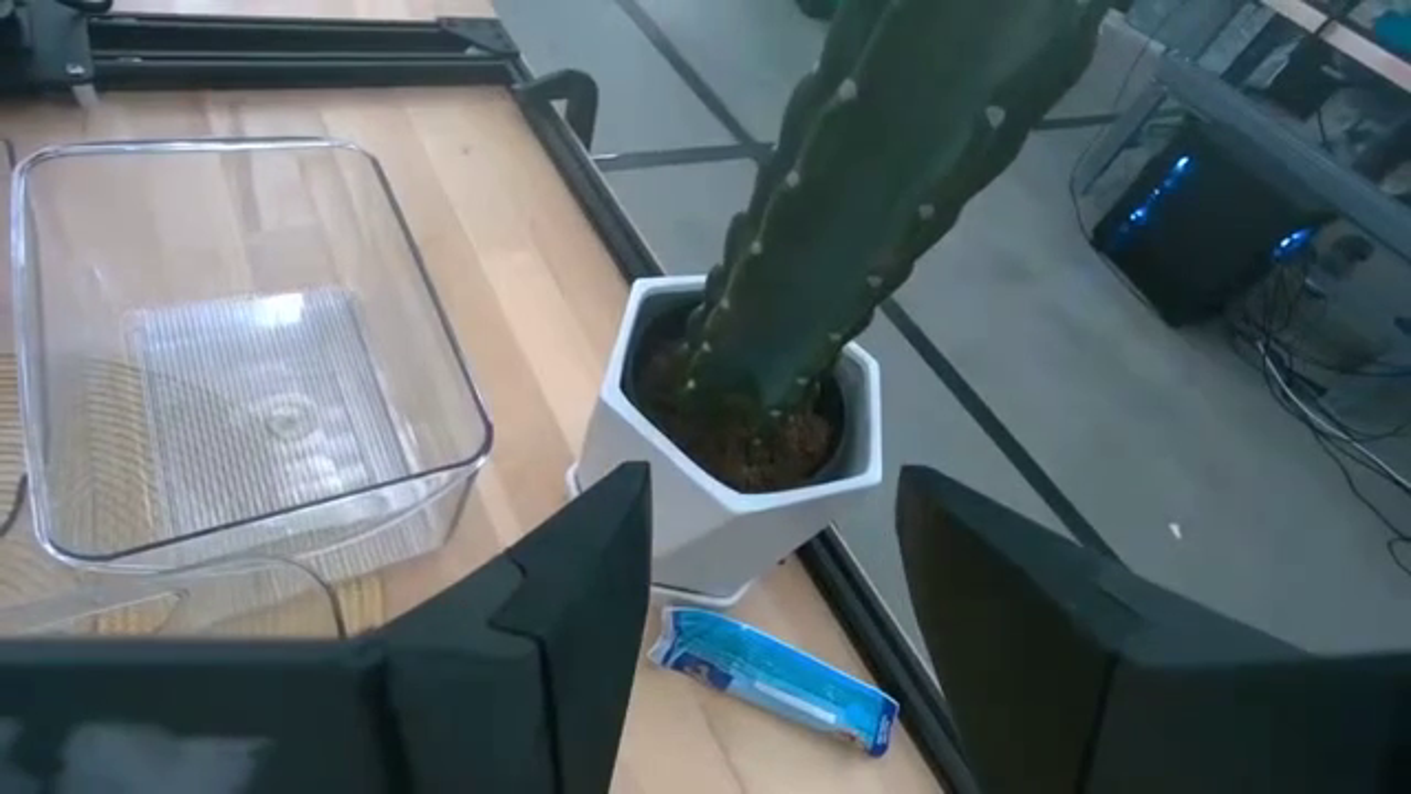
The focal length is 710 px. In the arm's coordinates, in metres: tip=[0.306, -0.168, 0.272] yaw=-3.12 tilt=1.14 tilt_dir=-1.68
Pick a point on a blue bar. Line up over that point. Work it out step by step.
Blue bar: pixel (770, 676)
Where the gripper would land: below the picture
Offset right in the picture ≈ 0.095 m
Offset up in the picture ≈ 0.084 m
Picture right, in the arm's axes = (cos(yaw), sin(yaw)) = (cos(-3.12), sin(-3.12)) = (-1.000, -0.022)
Picture up, in the arm's axes = (-sin(yaw), cos(yaw)) = (0.022, -1.000)
Move = offset right × picture right + offset up × picture up = 0.095 × (-1.000, -0.022) + 0.084 × (0.022, -1.000) = (-0.093, -0.086) m
New position = tip + move = (0.306, -0.168) + (-0.093, -0.086) = (0.213, -0.254) m
Length of the move = √((-0.093)² + (-0.086)²) = 0.127 m
Lined up already (within 0.02 m)? 0.127 ≥ 0.02, so no
